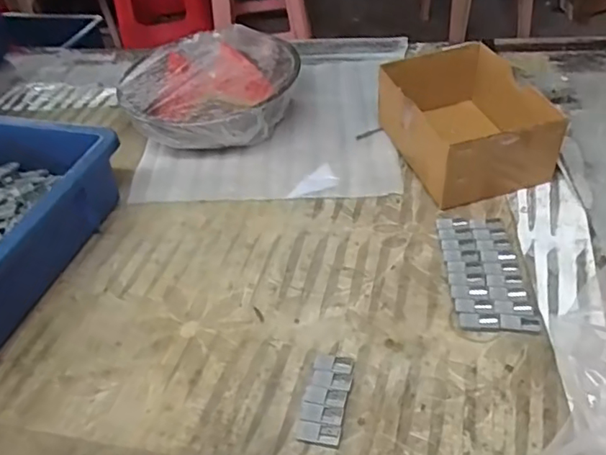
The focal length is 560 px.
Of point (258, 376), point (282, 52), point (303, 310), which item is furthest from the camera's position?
point (282, 52)

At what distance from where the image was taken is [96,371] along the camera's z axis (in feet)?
1.46

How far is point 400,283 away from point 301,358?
10.8 cm

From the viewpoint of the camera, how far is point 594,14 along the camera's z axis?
2.35 metres

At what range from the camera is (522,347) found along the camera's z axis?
414 millimetres

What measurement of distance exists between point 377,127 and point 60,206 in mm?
345

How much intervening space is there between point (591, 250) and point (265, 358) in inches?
11.33

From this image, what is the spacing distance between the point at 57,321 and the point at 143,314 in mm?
79

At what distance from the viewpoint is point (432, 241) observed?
50.4 cm

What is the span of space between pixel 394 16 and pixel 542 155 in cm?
226.4

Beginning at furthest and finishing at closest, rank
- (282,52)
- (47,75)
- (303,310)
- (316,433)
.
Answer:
(47,75)
(282,52)
(303,310)
(316,433)

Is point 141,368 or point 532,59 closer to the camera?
point 141,368

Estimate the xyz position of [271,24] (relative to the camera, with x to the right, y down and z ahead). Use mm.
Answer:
(-146, -950, 2633)

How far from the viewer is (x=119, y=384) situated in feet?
1.43

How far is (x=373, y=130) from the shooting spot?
0.64 metres

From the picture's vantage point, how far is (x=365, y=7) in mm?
2629

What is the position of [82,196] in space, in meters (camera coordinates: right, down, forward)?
(-0.204, -0.029, 0.520)

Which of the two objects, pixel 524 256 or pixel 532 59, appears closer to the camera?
pixel 524 256

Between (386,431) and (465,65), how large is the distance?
41.2 cm

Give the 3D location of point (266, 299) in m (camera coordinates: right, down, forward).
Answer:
(-0.031, 0.061, 0.478)

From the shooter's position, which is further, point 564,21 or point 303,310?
point 564,21

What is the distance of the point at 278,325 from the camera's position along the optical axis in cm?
45.7

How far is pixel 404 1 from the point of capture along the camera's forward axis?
8.305ft
